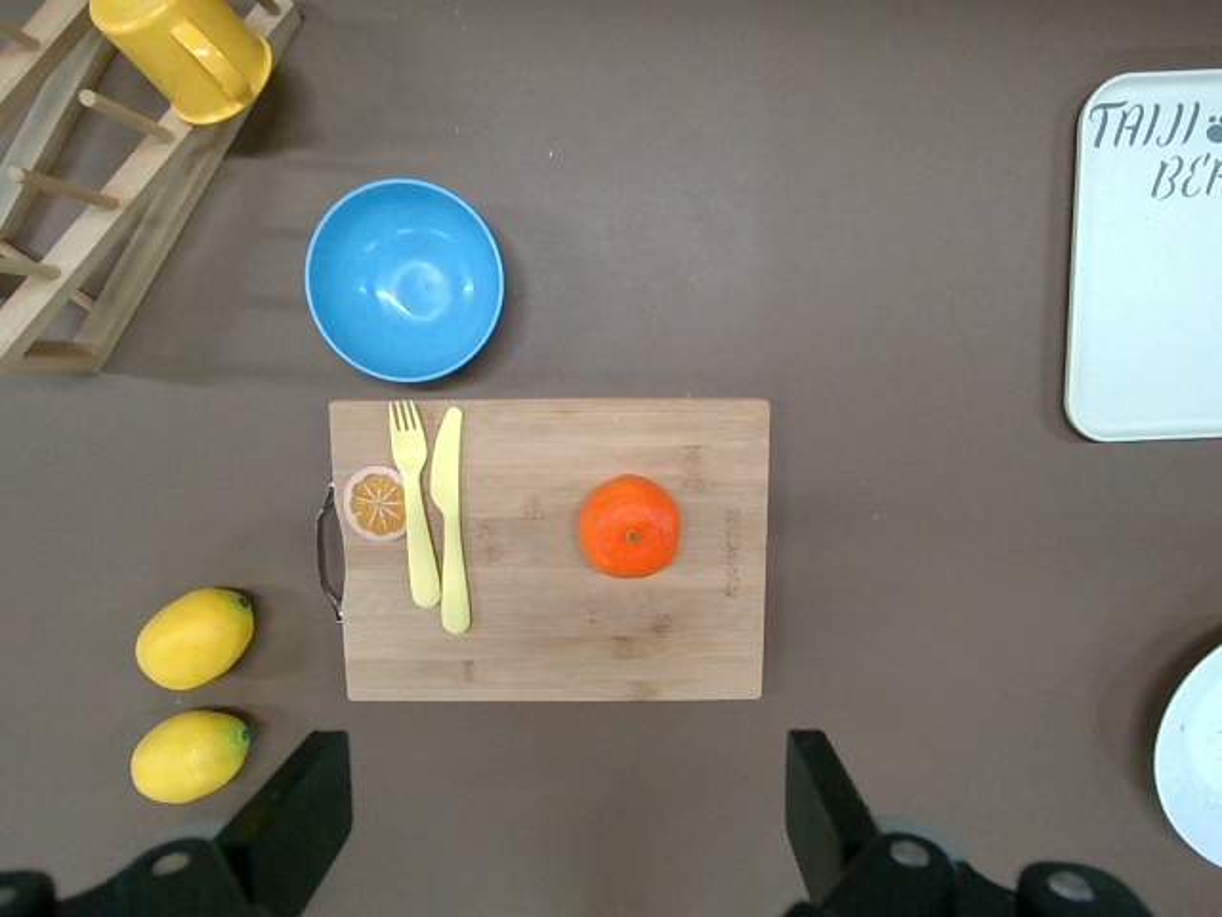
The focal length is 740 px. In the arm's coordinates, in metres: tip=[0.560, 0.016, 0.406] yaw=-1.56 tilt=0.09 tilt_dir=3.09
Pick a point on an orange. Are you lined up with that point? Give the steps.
Orange: pixel (631, 524)
Spot straight below the gripper: (606, 456)
Gap right in the picture ≈ 0.018 m
Gap up in the picture ≈ -0.037 m
Picture right, in the arm's axes = (cos(yaw), sin(yaw)) = (cos(-1.56), sin(-1.56)) = (0.011, -1.000)
Picture up, in the arm's axes = (-sin(yaw), cos(yaw)) = (1.000, 0.011)
Move = gap right × picture right + gap up × picture up = 0.018 × (0.011, -1.000) + (-0.037) × (1.000, 0.011) = (-0.037, -0.018) m
New position = tip + move = (0.560, 0.016) + (-0.037, -0.018) = (0.523, -0.002) m
Length of the move = √((-0.037)² + (-0.018)²) = 0.041 m
Lined up (within 0.02 m)? 0.041 ≥ 0.02, so no
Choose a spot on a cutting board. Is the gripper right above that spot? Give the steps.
Cutting board: pixel (562, 631)
Spot straight below the gripper: (606, 456)
Gap right in the picture ≈ -0.036 m
Gap up in the picture ≈ -0.137 m
Picture right, in the arm's axes = (cos(yaw), sin(yaw)) = (cos(-1.56), sin(-1.56)) = (0.011, -1.000)
Picture up, in the arm's axes = (-sin(yaw), cos(yaw)) = (1.000, 0.011)
Move = gap right × picture right + gap up × picture up = -0.036 × (0.011, -1.000) + (-0.137) × (1.000, 0.011) = (-0.137, 0.034) m
New position = tip + move = (0.560, 0.016) + (-0.137, 0.034) = (0.423, 0.050) m
Length of the move = √((-0.137)² + 0.034²) = 0.141 m
Lined up (within 0.02 m)? 0.141 ≥ 0.02, so no
